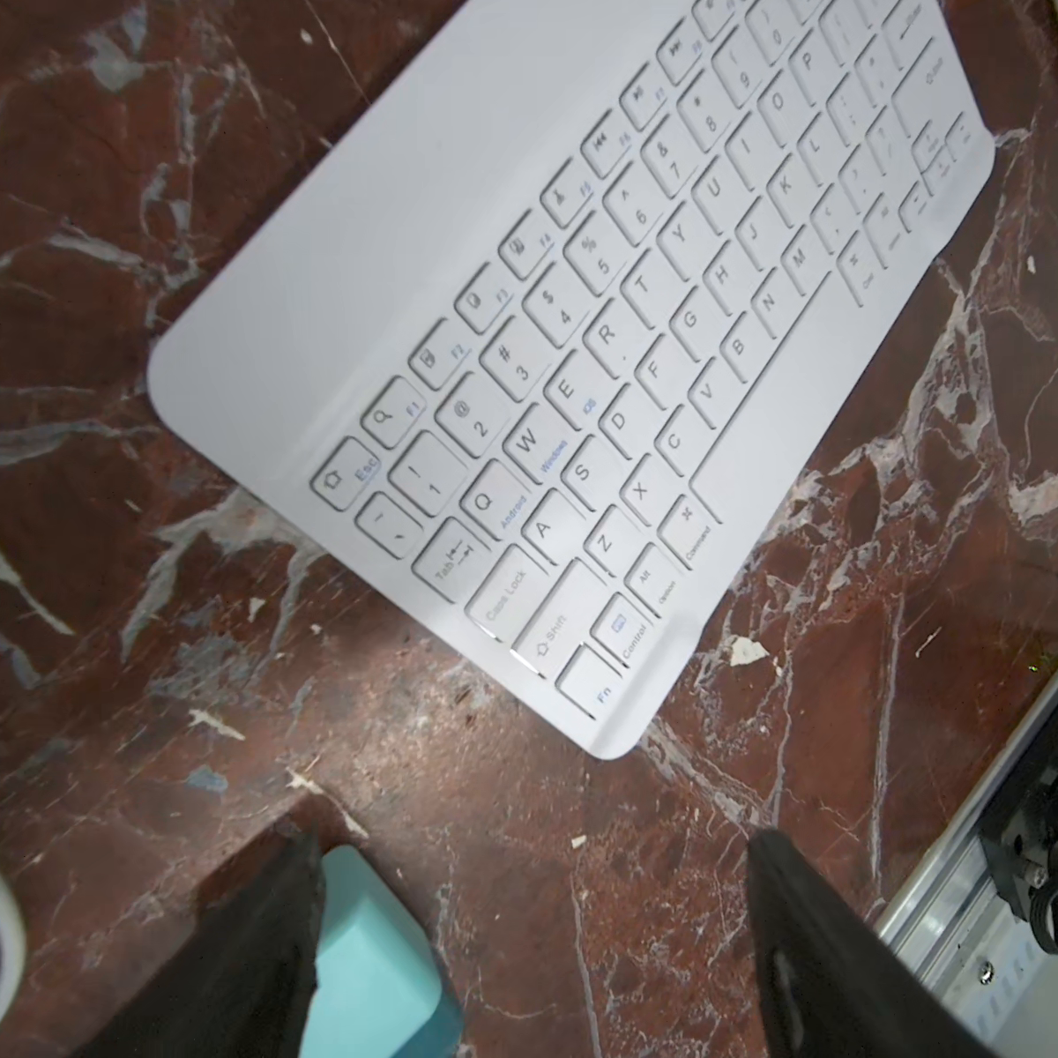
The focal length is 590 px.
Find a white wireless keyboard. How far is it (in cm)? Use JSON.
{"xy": [522, 358], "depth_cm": 14.6}
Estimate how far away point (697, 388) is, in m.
0.17
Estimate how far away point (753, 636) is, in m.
0.20
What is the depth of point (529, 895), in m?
0.17
